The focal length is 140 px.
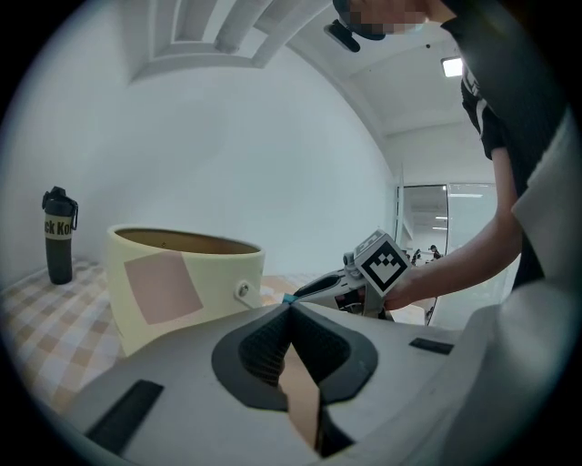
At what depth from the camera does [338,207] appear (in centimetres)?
97.4

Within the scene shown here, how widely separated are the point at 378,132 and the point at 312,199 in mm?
2437

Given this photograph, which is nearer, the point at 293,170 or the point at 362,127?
the point at 293,170

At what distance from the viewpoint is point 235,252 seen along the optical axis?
0.708 ft

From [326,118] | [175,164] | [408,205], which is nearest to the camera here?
[175,164]

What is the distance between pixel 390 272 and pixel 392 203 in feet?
8.169

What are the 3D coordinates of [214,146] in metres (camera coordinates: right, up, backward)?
(-0.307, 0.342, -0.446)

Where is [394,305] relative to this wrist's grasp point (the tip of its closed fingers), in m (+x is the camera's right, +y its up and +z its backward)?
(0.163, -0.069, -0.072)

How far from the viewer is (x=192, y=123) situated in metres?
0.376

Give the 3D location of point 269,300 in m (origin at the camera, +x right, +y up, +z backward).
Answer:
(-0.069, -0.211, -0.394)

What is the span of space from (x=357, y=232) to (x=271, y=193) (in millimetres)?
924

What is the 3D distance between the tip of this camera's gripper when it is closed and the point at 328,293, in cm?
11.0

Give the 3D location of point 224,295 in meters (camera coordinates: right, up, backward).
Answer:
(-0.050, -0.046, -0.089)

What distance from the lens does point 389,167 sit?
1.915m

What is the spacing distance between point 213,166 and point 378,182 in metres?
1.811

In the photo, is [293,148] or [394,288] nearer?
[394,288]

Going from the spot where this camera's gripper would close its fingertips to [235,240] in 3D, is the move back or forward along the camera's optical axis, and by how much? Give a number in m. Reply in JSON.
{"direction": "forward", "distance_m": 0.112}

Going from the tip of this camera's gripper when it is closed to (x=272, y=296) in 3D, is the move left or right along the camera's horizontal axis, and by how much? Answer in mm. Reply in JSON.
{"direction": "left", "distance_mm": 73}

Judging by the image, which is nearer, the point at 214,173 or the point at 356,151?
the point at 214,173

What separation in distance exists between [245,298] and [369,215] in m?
1.550

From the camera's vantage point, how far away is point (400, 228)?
206.4cm

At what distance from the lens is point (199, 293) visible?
0.250ft

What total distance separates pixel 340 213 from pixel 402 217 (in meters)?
1.919

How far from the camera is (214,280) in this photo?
0.273 feet

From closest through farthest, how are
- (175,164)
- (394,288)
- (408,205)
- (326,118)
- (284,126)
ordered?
(394,288), (175,164), (284,126), (326,118), (408,205)

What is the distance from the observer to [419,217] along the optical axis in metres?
2.450

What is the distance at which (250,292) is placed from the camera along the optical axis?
0.360ft
